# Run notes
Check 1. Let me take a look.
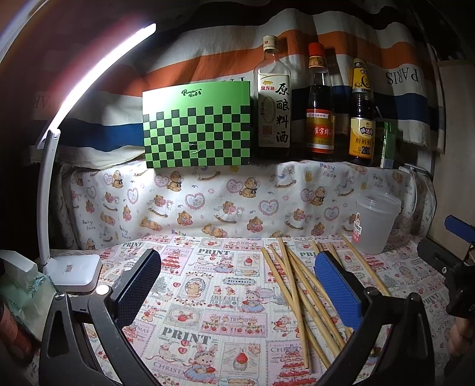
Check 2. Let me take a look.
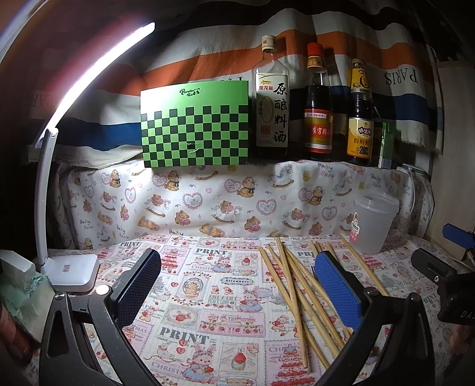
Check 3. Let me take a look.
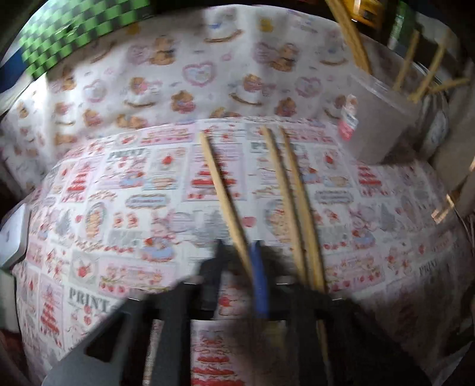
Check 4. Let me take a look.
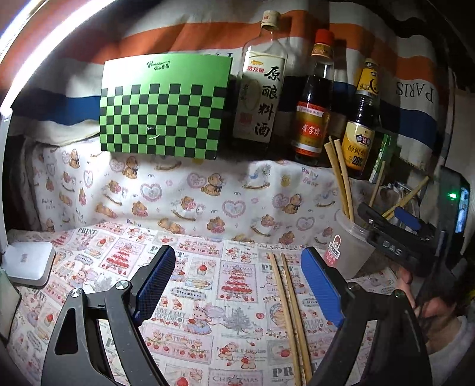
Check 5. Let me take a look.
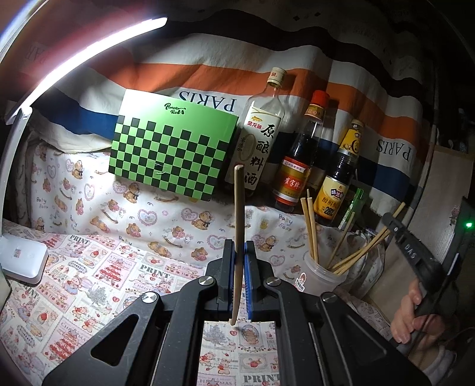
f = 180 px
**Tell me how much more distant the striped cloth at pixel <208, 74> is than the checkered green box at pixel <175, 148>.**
0.054 m

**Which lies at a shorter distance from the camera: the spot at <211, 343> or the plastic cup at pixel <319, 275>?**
The spot at <211, 343>

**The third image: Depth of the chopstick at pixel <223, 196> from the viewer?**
0.152 m

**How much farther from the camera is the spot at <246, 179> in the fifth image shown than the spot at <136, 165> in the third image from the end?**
0.144 m

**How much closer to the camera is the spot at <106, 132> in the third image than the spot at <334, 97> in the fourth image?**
0.070 m

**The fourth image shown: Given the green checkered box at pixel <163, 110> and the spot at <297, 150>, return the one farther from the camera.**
The spot at <297, 150>

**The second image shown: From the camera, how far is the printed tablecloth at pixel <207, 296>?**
0.204 m

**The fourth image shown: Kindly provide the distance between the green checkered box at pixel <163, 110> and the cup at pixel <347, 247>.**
0.316 m

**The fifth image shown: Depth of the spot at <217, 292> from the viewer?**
0.077 m

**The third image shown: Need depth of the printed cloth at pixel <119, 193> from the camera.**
0.155 m

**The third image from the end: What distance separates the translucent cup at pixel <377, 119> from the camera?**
0.131 m

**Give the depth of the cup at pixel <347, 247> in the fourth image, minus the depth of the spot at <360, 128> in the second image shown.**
-0.053 m

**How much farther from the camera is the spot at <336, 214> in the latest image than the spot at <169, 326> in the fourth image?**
0.236 m

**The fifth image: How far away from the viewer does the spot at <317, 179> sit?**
0.371 m

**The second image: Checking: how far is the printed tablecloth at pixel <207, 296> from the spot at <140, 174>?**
0.239 m

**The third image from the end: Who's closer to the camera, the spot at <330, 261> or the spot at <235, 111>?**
The spot at <330, 261>

